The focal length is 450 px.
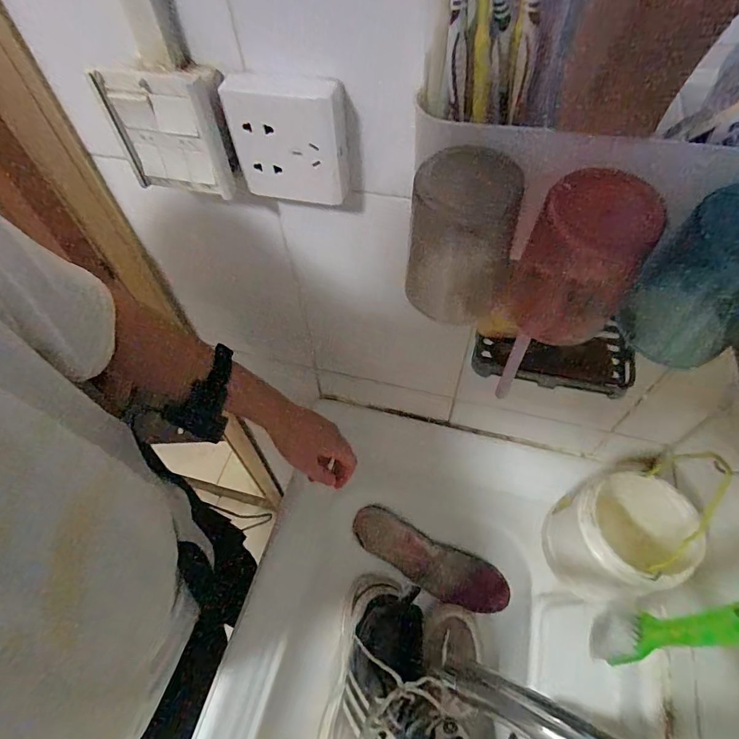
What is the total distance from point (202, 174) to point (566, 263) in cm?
28.3

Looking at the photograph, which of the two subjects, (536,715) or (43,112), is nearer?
(536,715)

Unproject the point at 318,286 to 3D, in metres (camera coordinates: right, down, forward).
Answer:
(-0.056, -0.091, 0.502)

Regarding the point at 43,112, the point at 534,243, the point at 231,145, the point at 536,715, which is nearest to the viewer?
the point at 536,715

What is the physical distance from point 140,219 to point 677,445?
663 mm

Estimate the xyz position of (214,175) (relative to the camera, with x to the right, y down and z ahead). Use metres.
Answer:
(-0.123, -0.154, 0.359)

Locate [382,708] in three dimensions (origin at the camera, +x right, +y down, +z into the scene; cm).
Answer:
(1.4, 38.5, 51.5)

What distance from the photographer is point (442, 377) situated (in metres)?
0.586

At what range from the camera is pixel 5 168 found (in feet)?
1.431

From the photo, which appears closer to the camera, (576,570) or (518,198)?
(518,198)

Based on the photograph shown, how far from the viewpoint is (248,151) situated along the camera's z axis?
349 mm

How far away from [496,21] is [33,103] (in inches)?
15.31

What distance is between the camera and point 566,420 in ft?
1.930

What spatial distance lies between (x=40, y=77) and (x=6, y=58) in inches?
0.96

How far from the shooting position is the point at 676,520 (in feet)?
1.507

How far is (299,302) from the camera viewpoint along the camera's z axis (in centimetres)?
53.2

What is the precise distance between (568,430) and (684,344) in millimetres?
309

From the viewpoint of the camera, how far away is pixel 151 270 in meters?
0.531

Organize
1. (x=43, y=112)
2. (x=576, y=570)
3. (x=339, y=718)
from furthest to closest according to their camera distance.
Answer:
(x=339, y=718)
(x=576, y=570)
(x=43, y=112)

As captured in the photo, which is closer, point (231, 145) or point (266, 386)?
point (231, 145)

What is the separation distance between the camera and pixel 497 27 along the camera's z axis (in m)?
0.221

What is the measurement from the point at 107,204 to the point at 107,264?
0.082 meters

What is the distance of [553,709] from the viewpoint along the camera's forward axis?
23.2cm
